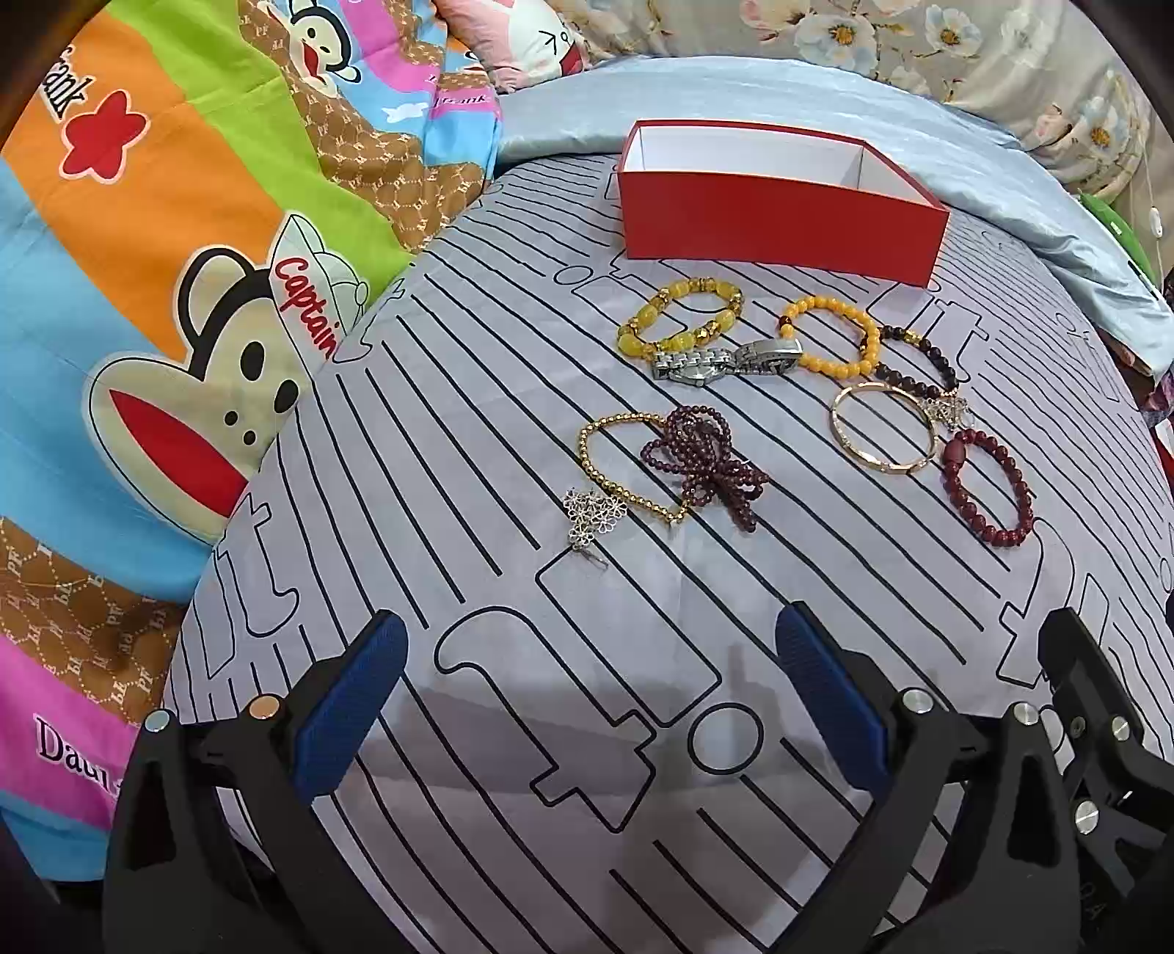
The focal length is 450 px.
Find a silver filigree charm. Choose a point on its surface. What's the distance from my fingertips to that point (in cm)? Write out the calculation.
Where the fingertips would meet: pixel (586, 594), depth ≈ 13.1 cm
Silver filigree charm: pixel (593, 511), depth ≈ 18.4 cm
Forward = object depth - fingertip depth = 18.4 - 13.1 = 5.3 cm
Right of the fingertips ≈ 0.3 cm
Down from the fingertips ≈ -2.1 cm
Straight-line distance = √(forward² + right² + down²) = √(5.3² + 0.3² + (-2.1)²) = 5.7 cm
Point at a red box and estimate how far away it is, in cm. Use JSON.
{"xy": [703, 187], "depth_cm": 22.8}
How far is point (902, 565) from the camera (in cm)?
14.9
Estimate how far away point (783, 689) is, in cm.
13.4
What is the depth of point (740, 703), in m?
0.134
